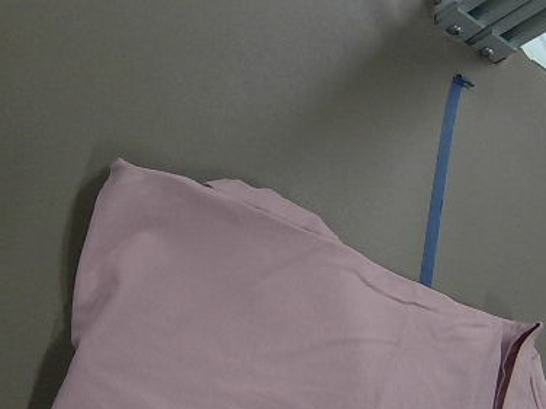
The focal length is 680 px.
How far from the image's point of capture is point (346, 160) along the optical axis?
41.5 centimetres

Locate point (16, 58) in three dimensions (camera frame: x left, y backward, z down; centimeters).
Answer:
(12.3, -32.4, -7.0)

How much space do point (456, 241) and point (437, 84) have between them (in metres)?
0.113

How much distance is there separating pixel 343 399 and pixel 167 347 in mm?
106

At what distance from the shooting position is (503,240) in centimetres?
46.9

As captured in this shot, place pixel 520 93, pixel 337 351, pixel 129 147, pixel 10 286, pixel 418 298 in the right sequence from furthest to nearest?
pixel 520 93
pixel 418 298
pixel 337 351
pixel 129 147
pixel 10 286

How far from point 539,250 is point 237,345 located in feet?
0.843

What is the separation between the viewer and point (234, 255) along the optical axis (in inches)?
13.99

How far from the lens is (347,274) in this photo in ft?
1.281

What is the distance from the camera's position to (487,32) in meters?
0.479

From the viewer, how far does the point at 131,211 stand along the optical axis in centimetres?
33.1

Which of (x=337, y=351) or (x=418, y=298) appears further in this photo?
(x=418, y=298)

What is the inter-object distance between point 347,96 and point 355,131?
23 millimetres

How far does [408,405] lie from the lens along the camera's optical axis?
1.275 ft

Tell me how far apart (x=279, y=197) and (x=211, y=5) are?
0.394ft

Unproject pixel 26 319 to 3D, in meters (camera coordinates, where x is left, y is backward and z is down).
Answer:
(0.108, -0.295, 0.050)

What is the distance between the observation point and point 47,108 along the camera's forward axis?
1.067 ft

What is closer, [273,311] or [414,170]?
[273,311]

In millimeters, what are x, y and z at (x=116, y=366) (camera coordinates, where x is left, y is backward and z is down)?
(71, -305, 73)

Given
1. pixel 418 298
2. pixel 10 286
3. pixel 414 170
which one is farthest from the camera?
pixel 414 170

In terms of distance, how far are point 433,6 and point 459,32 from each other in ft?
0.088

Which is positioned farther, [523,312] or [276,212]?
[523,312]

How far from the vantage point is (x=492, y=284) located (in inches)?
17.76
